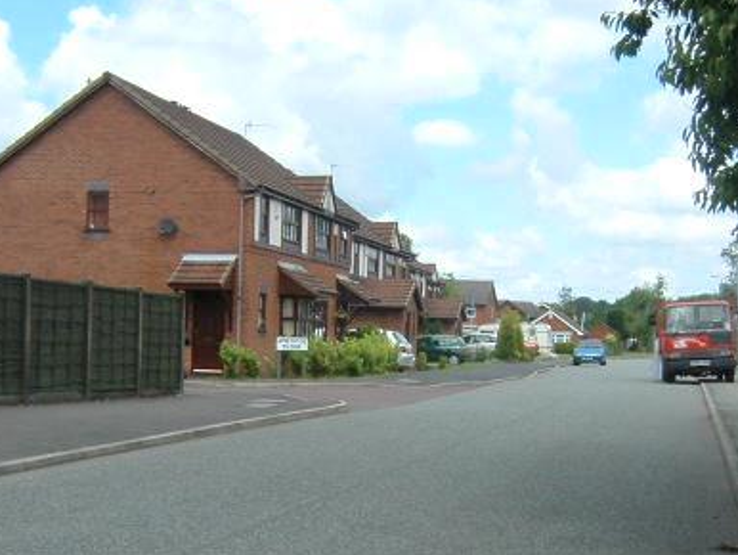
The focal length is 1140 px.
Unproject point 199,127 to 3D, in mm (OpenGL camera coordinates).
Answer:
(-5988, 5288, -40643)

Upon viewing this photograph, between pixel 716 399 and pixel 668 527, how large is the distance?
17.9m

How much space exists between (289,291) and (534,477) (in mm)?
27766

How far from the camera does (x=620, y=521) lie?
9.46 metres

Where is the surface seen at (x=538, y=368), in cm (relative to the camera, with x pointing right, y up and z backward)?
(810, -436, -5457)

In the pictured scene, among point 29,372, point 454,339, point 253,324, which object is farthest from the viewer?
point 454,339

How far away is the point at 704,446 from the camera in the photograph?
1609 centimetres

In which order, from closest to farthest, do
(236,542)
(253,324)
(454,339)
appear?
(236,542) < (253,324) < (454,339)

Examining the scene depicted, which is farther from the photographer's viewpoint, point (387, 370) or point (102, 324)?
point (387, 370)

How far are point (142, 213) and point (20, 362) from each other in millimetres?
19071

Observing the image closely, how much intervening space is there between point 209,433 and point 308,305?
84.0ft

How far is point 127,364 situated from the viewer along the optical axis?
22390 mm

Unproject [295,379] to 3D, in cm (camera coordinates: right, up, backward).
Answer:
(-228, -317, -3509)

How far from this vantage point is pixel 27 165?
128 ft

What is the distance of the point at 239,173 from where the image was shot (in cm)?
3666

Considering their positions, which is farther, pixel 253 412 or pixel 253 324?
pixel 253 324

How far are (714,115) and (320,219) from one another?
37.0m

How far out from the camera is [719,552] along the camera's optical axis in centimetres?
829

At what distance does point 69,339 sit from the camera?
809 inches

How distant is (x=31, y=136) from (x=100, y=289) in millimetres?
18965

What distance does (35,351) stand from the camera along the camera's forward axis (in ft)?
63.8

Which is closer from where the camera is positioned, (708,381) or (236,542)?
(236,542)

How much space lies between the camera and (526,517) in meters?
9.51
